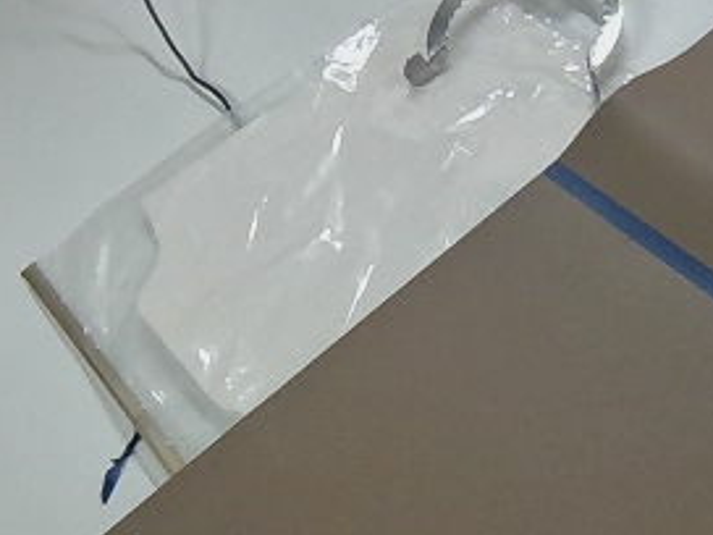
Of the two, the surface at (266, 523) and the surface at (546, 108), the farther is the surface at (546, 108).
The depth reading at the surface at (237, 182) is 0.805 m.
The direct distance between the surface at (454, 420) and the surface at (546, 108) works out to 0.298 m.
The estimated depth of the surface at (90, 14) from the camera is 0.968 m.
